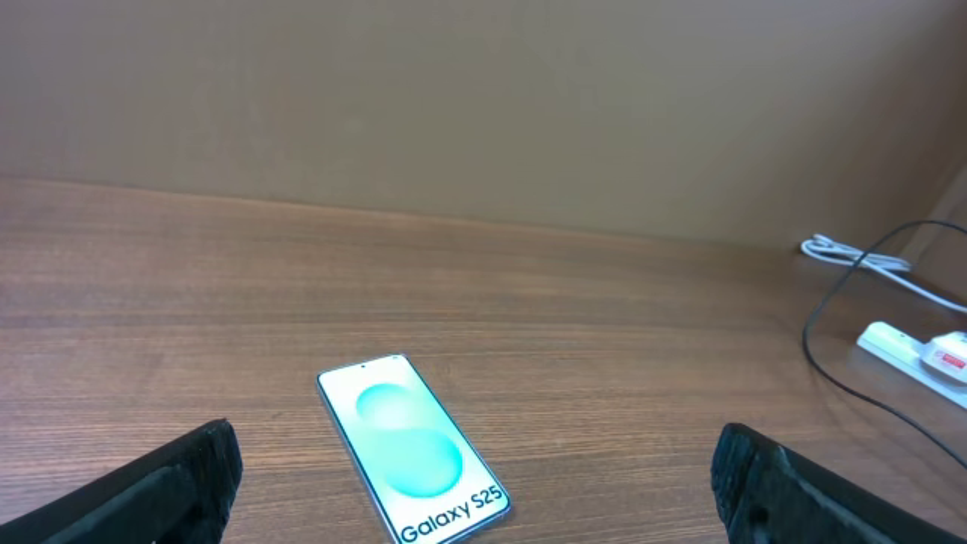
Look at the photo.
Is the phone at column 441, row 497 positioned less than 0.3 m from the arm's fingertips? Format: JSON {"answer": true}
